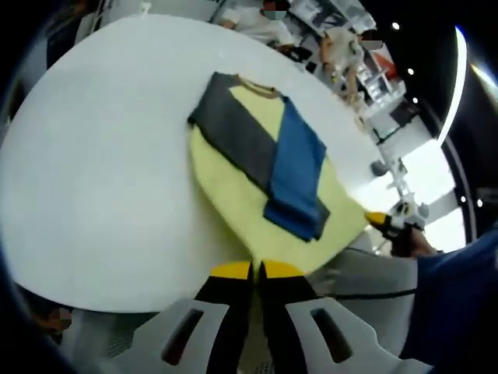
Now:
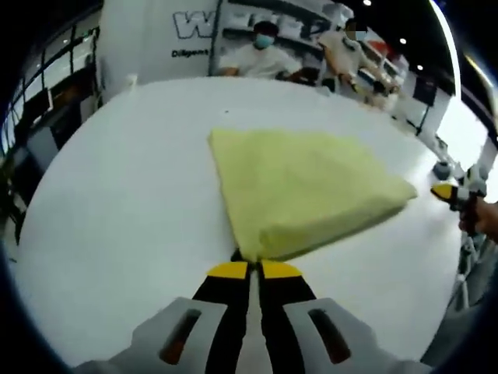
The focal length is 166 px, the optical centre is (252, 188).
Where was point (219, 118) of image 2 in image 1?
[204, 48]
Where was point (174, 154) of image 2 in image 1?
[170, 55]
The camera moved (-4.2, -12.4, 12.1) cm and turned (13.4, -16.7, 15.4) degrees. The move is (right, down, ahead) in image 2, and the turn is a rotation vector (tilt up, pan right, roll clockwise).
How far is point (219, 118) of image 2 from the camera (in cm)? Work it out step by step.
Match in image 1: (204, 48)
Lens distortion: too large to triangulate
Depth ≈ 32.7 cm
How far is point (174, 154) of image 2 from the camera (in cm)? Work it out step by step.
Match in image 1: (170, 55)
Lens distortion: too large to triangulate
Depth ≈ 22.3 cm
